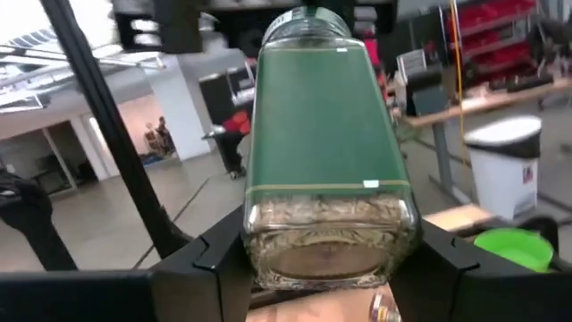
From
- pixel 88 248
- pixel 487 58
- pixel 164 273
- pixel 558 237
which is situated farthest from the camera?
pixel 487 58

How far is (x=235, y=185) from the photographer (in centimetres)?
424.1

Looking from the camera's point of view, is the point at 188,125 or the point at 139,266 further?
the point at 188,125

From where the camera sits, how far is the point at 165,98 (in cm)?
504.8

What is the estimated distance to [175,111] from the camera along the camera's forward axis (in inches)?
201.79

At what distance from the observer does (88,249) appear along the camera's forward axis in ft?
11.196

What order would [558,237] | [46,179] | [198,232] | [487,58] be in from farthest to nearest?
[46,179], [487,58], [198,232], [558,237]

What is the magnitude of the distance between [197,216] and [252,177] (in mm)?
3683

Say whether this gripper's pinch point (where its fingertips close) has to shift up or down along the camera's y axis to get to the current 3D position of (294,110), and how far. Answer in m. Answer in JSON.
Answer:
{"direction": "up", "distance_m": 0.034}

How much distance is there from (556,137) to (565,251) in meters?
1.825

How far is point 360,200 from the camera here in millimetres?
69

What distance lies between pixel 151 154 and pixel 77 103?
138.6 cm

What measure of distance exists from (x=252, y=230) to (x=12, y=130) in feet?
20.754

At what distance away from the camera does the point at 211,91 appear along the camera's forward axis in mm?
4058

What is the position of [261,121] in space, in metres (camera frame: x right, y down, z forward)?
(-0.007, -0.012, 0.083)

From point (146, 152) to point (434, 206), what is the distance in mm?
4811

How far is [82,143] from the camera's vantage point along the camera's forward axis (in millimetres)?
4812

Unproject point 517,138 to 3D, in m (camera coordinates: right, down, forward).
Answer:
(1.403, -0.147, 1.737)

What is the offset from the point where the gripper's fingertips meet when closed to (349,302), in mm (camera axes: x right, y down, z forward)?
(120, 275, 489)

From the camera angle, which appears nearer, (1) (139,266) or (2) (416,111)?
(2) (416,111)

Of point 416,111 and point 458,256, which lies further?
point 416,111

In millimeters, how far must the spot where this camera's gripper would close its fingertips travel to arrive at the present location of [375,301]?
527

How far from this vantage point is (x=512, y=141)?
1.742 meters

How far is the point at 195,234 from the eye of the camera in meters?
3.071

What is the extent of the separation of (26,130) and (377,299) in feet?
19.814

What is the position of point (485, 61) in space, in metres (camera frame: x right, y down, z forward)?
(2.727, -1.388, 3.909)

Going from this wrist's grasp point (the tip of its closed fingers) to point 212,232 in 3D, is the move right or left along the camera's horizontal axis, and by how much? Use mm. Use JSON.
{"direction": "left", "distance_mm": 31}
